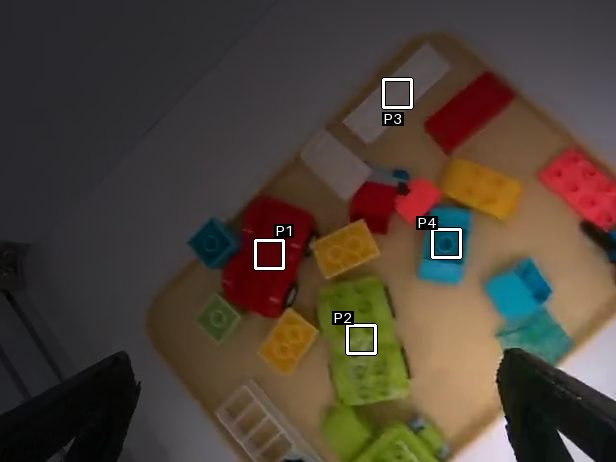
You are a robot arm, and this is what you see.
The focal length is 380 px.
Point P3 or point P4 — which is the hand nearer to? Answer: Go with point P4.
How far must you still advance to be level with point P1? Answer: About 20.5 centimeters.
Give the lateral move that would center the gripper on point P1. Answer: 4.0 centimeters left, more or less.
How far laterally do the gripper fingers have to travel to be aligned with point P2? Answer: Probably 3.5 centimeters right.
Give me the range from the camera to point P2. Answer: Approximately 29.8 centimeters.
